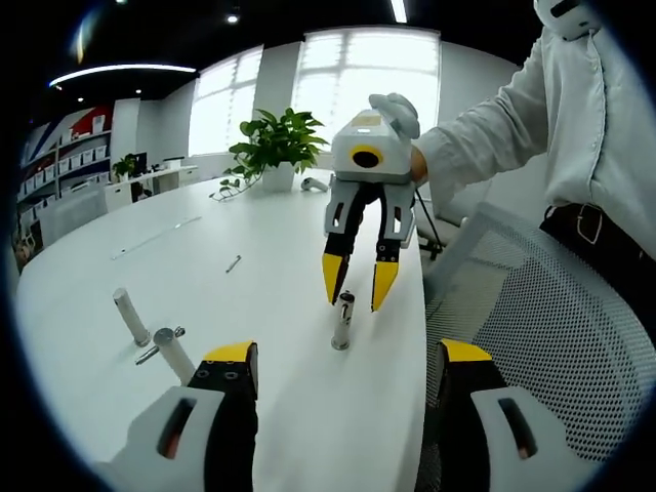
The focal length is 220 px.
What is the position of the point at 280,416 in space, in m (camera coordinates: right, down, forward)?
(-0.049, 0.131, 0.126)

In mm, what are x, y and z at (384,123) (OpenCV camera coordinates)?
(35, -106, 158)

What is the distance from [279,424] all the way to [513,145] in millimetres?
426

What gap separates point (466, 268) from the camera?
27.6 centimetres

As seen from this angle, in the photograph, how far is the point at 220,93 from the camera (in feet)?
8.040

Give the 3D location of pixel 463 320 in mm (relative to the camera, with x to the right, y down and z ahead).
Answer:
(150, 88, 228)

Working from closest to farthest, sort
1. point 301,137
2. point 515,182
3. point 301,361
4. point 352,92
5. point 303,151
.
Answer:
point 301,361 → point 301,137 → point 303,151 → point 515,182 → point 352,92

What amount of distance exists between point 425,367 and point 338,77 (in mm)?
2829

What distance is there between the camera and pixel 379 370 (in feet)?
0.592

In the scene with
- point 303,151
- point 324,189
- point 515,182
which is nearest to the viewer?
point 303,151

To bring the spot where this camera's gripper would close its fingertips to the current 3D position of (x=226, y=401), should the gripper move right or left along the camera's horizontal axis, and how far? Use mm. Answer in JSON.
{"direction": "left", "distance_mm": 44}

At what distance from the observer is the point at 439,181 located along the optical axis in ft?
0.849

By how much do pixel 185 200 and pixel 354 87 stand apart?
227.7 cm

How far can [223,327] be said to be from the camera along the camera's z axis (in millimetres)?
201

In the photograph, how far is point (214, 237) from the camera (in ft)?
1.324

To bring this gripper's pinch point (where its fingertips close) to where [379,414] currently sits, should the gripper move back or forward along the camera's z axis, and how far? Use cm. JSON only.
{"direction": "forward", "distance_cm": 2.1}

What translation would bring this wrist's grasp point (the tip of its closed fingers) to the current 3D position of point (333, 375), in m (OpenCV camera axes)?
(-0.012, 0.056, 0.056)

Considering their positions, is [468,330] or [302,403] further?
[468,330]

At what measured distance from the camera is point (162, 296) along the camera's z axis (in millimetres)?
215

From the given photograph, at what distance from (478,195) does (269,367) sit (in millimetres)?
1862

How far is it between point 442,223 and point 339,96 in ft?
6.074

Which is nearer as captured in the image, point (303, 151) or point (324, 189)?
point (303, 151)

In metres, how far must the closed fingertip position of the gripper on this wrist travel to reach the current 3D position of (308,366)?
0.087

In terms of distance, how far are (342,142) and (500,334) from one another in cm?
23.8

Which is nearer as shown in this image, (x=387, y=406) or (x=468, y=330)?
(x=387, y=406)

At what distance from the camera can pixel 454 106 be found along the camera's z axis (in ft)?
5.681

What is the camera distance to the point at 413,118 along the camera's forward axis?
155 millimetres
